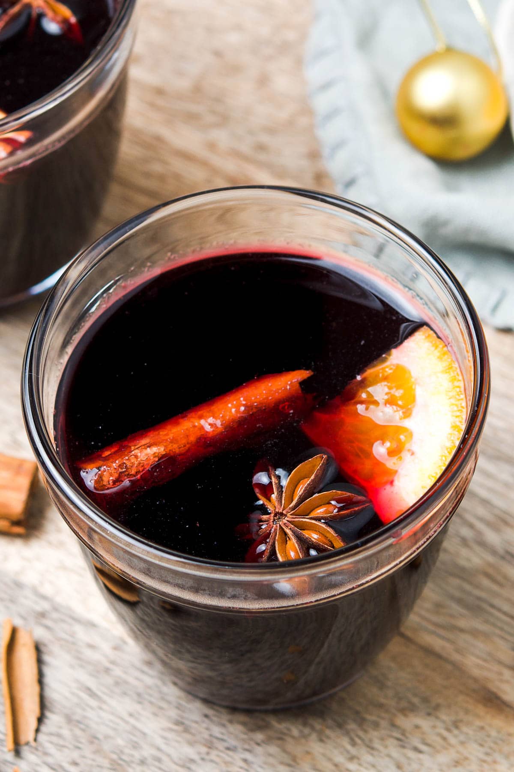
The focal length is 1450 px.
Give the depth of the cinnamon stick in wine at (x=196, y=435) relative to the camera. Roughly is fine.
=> 281 mm
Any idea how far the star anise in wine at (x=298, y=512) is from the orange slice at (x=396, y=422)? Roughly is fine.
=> 29 mm
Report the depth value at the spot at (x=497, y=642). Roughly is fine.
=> 322 mm
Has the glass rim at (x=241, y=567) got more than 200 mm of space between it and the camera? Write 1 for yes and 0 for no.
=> 1
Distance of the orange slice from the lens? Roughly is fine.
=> 282 mm
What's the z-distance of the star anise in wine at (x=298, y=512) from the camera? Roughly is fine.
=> 268 mm
